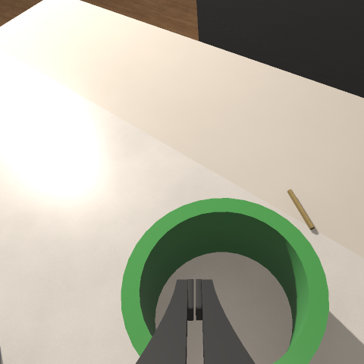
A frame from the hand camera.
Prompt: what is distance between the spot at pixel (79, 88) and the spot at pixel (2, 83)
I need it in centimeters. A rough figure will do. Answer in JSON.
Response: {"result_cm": 7}

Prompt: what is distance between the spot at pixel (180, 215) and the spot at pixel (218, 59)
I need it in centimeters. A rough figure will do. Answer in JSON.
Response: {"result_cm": 20}

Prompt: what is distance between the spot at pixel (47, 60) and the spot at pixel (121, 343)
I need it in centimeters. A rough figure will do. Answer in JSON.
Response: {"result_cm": 28}

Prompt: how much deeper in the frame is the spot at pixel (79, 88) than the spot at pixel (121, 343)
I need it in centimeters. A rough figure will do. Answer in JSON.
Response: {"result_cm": 13}

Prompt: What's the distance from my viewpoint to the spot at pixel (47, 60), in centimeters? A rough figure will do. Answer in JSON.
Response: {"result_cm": 36}

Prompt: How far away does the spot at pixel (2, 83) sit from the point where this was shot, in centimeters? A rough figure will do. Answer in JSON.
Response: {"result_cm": 35}

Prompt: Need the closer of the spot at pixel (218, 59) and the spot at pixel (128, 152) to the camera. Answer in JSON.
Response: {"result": "spot at pixel (128, 152)"}

